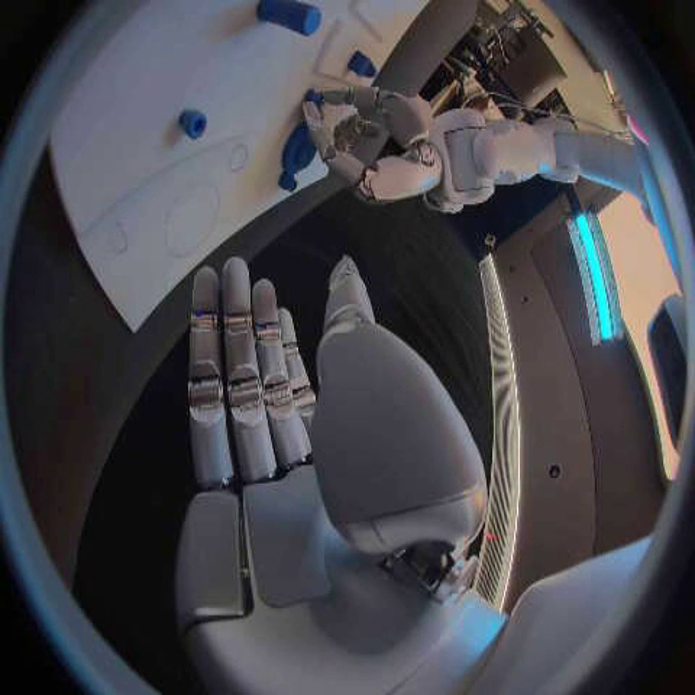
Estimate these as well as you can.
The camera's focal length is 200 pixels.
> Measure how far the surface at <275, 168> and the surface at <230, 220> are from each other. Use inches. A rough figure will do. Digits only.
3
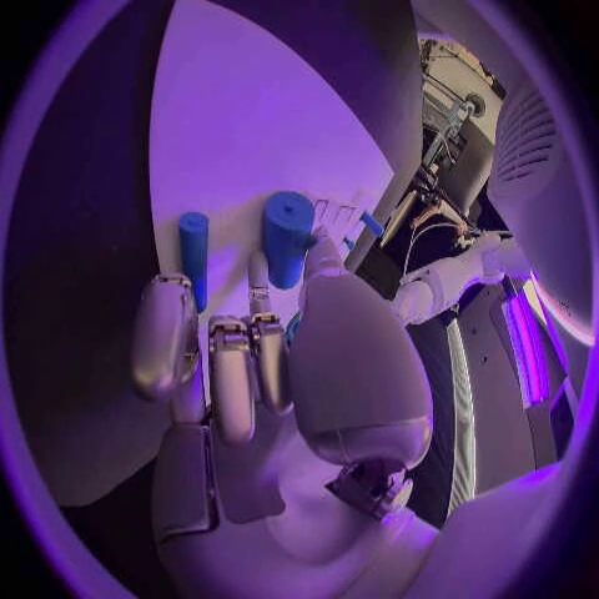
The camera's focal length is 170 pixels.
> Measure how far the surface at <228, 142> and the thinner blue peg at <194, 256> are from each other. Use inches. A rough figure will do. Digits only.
2
